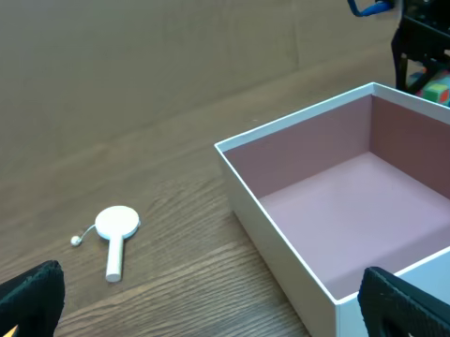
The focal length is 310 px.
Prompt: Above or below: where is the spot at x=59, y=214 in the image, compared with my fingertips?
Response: Above.

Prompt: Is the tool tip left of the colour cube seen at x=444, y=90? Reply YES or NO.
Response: YES.

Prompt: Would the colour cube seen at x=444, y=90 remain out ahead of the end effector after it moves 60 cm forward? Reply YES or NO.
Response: NO.

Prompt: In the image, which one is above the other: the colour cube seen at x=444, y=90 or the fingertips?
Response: The colour cube seen at x=444, y=90.

